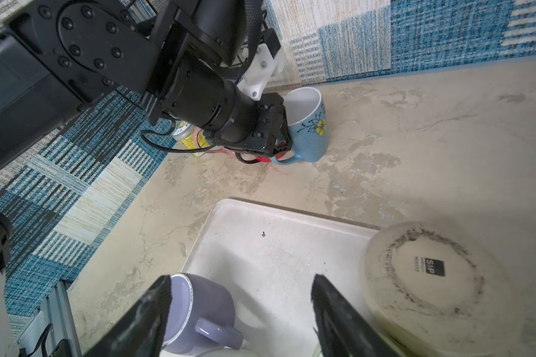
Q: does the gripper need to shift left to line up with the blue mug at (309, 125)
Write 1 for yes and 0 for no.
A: 0
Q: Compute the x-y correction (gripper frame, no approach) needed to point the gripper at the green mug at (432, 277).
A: You'd move 140 millimetres right and 43 millimetres down.
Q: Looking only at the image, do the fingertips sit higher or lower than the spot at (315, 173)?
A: The fingertips are lower in the image.
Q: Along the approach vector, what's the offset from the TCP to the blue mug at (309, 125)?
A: 236 millimetres forward.
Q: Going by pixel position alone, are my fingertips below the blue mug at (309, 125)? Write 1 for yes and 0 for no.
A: 1.
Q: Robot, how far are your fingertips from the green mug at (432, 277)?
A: Close to 151 millimetres.
